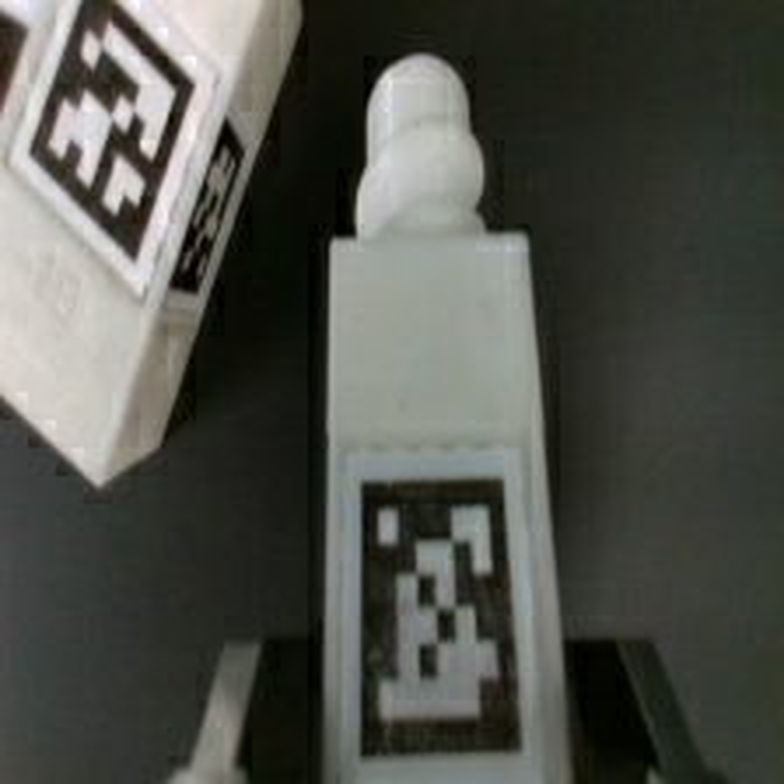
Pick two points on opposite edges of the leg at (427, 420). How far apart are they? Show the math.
True span ≈ 2.9 cm
Opposite edges: (327, 420), (540, 420)
Apparent span = 540 − 327 = 213 px
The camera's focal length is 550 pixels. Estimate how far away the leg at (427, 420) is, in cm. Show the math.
Distance = focal length × true span / apparent span = 550 × 2.9 / 213 = 7.5 cm
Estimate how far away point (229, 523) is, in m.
0.123
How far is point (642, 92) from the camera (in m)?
0.132
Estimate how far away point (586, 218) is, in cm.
13.1
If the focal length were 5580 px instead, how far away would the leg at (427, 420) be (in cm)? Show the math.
Distance = focal length × true span / apparent span = 5580 × 2.9 / 213 = 76.0 cm
